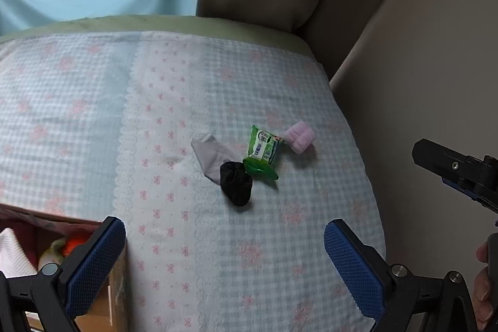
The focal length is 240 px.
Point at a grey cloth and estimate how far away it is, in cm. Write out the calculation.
Location: (211, 154)
Edge pixels: (202, 169), (221, 143)
Size in pixels = √((221 - 202)² + (169 - 143)²) = 32 px
Actual size ≈ 6.3 cm
Distance from the camera = focal length · actual size / size in pixels = 240 · 6.3 / 32 = 47.2 cm
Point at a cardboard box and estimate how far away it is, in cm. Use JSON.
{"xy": [102, 326], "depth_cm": 23.0}
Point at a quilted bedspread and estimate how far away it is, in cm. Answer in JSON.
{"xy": [245, 320], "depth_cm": 31.5}
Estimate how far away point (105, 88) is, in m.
0.472
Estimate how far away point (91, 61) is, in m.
0.498
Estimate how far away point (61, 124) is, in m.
0.409
